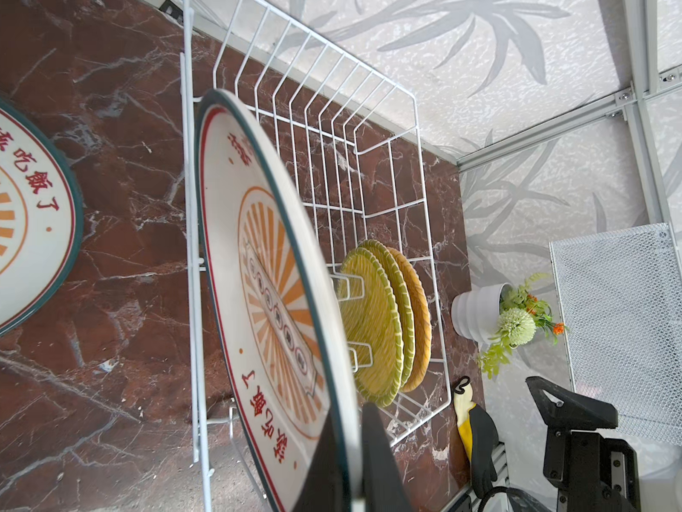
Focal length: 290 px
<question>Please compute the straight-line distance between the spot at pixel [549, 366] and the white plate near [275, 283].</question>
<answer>79.3 cm</answer>
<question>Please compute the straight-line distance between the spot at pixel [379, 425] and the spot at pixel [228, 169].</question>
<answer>12.6 cm</answer>
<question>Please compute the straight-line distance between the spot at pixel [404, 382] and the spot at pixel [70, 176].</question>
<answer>35.9 cm</answer>
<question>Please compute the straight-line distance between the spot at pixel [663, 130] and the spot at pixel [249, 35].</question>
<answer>78.8 cm</answer>
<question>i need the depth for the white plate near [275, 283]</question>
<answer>14.0 cm</answer>
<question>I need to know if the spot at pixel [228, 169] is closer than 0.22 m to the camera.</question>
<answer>yes</answer>
